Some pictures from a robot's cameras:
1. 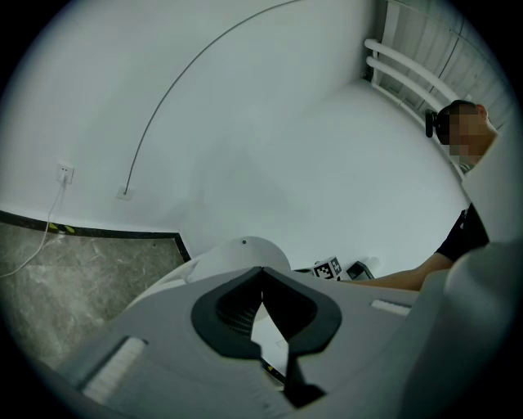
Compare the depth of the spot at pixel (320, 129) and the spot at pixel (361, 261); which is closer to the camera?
the spot at pixel (361, 261)
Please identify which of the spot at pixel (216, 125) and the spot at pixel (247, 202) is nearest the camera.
the spot at pixel (216, 125)
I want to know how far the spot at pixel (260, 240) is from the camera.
20.3 in
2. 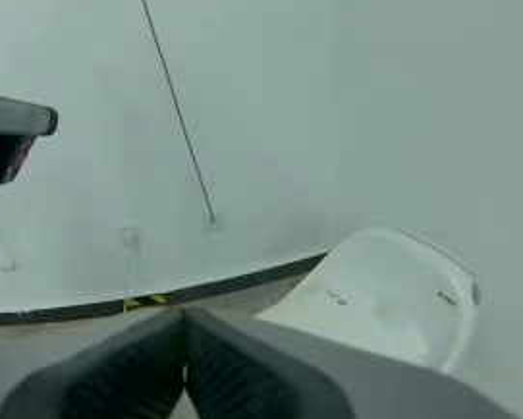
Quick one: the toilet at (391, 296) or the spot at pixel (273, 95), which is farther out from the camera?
the spot at pixel (273, 95)
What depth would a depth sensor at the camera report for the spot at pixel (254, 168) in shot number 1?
37.2 in
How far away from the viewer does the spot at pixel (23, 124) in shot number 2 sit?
6.9 in
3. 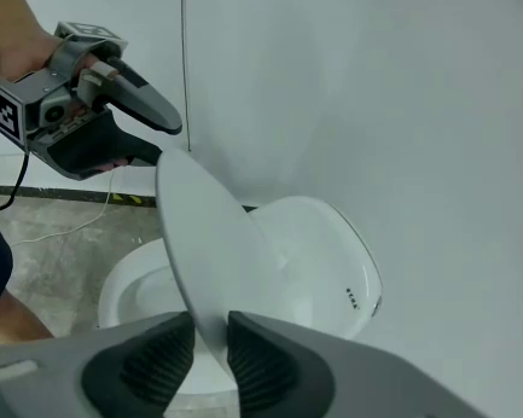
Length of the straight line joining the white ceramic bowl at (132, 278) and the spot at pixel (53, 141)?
13.4 in
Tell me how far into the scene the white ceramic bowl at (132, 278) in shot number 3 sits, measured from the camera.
12.8 in
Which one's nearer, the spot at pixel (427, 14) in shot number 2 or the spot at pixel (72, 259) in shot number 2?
the spot at pixel (427, 14) in shot number 2
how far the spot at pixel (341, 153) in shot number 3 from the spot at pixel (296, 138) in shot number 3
10.3 in
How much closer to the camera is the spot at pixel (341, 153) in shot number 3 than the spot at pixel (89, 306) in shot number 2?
13.8 in
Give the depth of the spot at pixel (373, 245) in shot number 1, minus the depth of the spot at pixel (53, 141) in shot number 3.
20.7 in
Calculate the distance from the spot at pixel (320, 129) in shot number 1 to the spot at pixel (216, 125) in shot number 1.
31.0 in
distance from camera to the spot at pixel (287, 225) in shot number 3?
20.2 in
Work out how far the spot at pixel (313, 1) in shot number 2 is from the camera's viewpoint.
38.7 in
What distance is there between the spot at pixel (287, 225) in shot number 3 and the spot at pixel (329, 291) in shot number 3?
7.9 in
